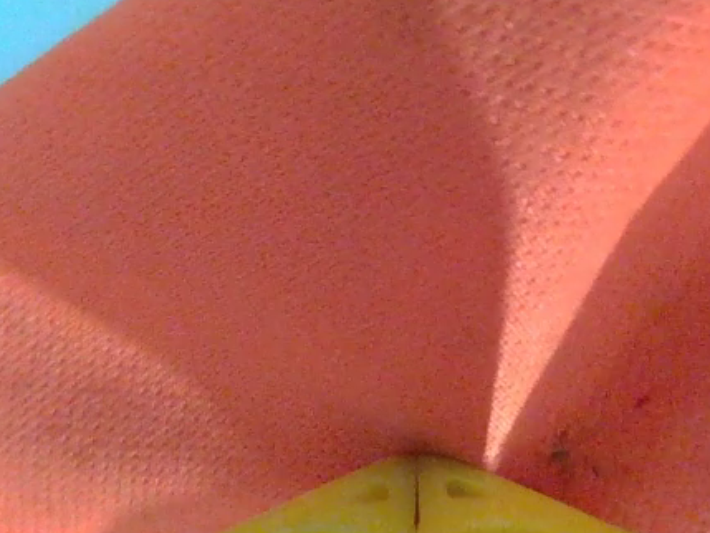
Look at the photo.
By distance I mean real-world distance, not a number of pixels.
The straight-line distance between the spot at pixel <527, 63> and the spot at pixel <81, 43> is five centimetres.
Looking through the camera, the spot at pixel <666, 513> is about eight centimetres away.
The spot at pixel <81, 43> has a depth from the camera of eight centimetres.
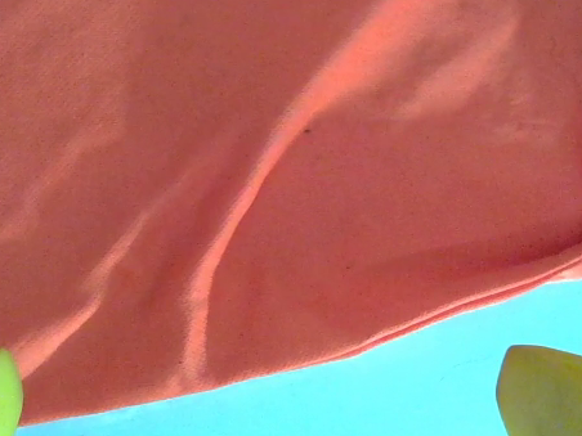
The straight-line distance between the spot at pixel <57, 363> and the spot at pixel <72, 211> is six centimetres.
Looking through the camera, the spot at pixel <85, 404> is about nineteen centimetres away.
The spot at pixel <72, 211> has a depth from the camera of eighteen centimetres.
